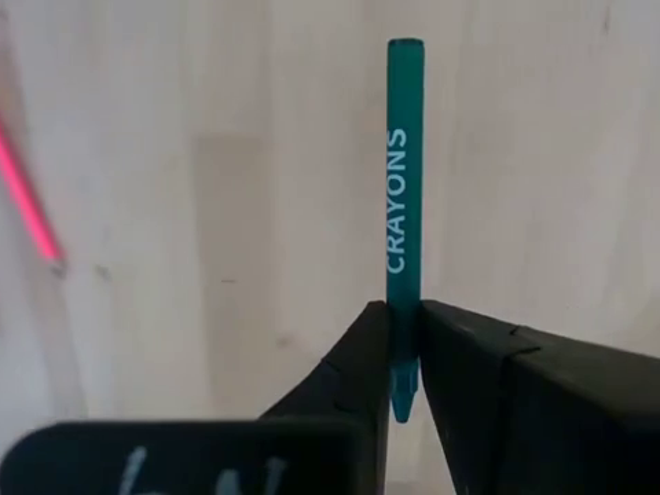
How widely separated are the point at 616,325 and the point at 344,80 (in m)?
0.202

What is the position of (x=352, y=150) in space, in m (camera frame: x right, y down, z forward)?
(0.012, -0.052, 0.236)

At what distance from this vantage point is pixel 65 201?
280 millimetres

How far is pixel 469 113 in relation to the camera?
0.715ft

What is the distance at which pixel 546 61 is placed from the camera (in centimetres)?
20.3

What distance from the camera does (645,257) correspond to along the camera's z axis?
223 millimetres

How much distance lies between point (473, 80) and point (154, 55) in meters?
0.167

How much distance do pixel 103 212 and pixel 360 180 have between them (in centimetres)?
15.8

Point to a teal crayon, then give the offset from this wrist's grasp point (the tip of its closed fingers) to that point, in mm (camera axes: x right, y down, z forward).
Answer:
(402,179), offset (-3, -33, -13)

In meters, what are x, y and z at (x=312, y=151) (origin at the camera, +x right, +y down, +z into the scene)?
(-0.009, -0.052, 0.240)

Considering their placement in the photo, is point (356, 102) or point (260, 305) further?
point (260, 305)

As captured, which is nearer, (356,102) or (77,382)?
(356,102)

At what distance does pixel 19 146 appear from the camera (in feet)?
0.897

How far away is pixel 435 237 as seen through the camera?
242mm

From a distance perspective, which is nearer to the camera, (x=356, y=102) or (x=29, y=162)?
(x=356, y=102)

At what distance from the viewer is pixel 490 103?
0.703ft

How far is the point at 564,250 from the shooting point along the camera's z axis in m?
0.230

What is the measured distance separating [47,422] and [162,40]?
0.292 m
